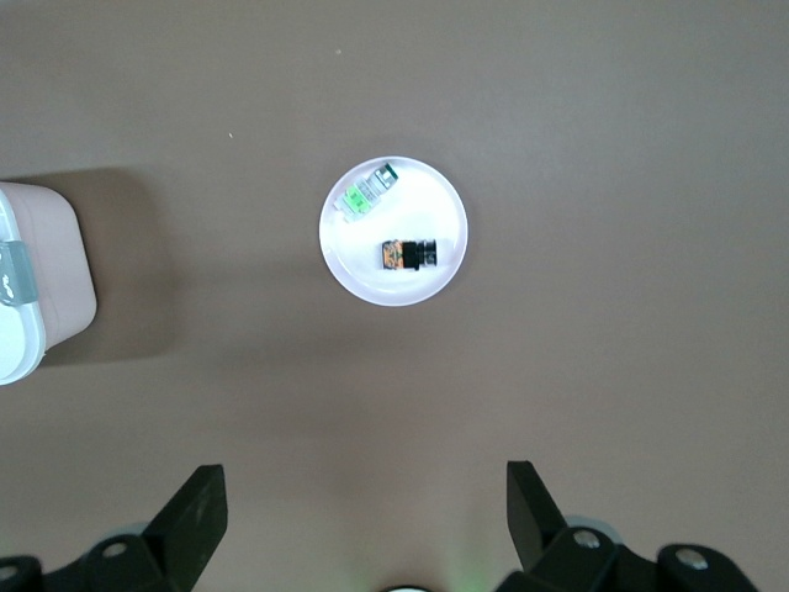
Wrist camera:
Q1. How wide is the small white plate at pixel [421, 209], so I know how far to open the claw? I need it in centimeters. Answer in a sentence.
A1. My estimate is 18.4 cm.

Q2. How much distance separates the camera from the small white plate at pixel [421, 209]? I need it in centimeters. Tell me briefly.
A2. Depth: 59.9 cm.

